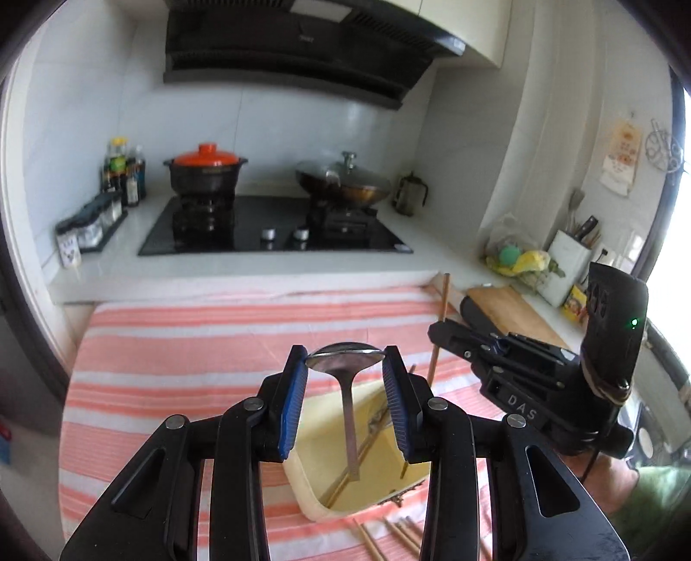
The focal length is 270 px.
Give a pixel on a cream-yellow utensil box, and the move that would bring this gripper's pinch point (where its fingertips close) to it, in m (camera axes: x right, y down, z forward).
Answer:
[380, 479], offset (0.051, 0.226, 0.157)

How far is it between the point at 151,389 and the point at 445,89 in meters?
1.358

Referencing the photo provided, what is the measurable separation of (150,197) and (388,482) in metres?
1.082

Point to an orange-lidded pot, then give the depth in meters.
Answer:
[206,168], 0.561 meters

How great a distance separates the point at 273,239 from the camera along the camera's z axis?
662 millimetres

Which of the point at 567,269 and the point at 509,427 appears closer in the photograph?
the point at 509,427

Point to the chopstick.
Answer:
(444, 298)

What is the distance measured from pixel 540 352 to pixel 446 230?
2.975 ft

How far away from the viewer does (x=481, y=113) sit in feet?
2.396

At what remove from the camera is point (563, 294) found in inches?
28.10

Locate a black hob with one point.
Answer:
(277, 229)

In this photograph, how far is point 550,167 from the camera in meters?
0.673

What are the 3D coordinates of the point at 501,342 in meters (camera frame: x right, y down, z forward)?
(0.115, 0.041, 0.166)

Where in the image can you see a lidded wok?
(346, 179)

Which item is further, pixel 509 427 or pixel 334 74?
pixel 334 74

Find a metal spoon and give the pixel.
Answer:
(348,389)

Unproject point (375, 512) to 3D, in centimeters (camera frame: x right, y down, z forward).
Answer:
(4.2, 29.5, 25.2)

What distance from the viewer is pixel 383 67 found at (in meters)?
0.691

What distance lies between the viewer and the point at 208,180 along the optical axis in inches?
23.07

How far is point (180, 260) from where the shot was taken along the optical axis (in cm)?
50.9

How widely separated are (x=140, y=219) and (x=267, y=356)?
0.611 meters

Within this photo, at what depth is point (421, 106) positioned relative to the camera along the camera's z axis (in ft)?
3.201

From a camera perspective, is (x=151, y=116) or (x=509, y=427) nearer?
(x=509, y=427)
